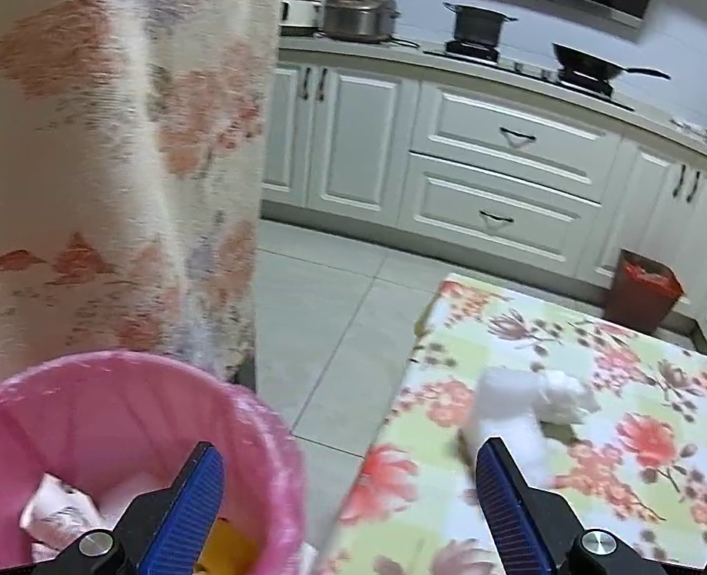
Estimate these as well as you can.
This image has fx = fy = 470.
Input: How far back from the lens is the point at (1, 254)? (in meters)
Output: 0.265m
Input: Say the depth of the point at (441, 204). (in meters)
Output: 1.766m
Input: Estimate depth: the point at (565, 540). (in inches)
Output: 2.9in
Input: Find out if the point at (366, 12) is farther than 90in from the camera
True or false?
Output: False
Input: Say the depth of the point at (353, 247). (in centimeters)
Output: 192.3cm
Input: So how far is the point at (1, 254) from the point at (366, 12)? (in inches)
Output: 67.5in
